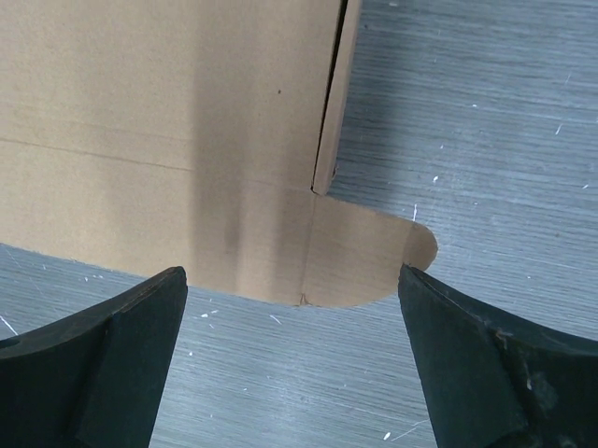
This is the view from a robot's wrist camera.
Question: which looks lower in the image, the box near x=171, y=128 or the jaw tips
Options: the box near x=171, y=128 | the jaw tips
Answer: the jaw tips

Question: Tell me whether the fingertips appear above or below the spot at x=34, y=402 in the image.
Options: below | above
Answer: above

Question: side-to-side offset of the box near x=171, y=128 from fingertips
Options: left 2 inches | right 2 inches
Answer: left 2 inches

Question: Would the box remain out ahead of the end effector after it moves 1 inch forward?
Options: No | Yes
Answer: Yes

